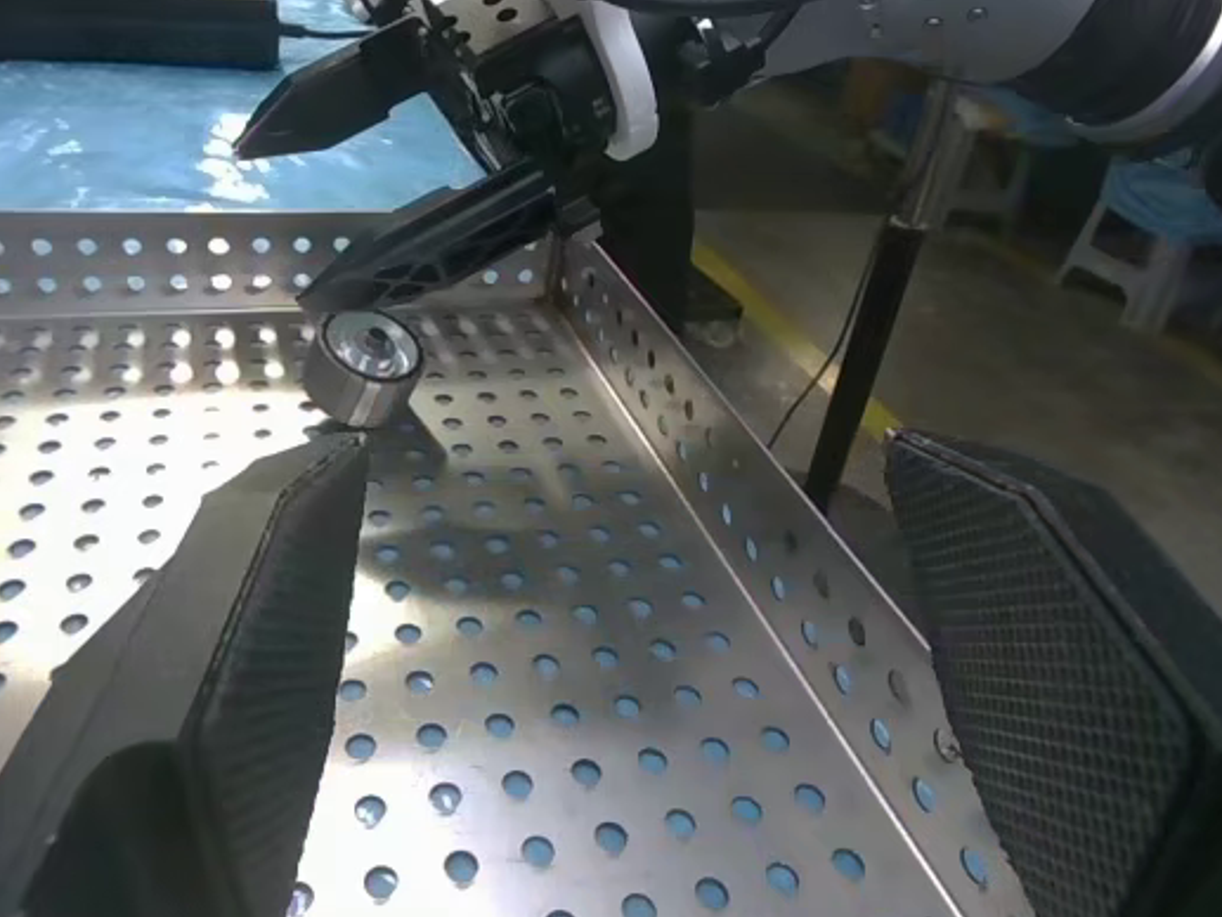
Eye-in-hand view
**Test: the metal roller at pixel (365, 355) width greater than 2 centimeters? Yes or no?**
Yes

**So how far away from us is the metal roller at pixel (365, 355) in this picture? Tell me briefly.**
Depth: 27.9 centimeters.

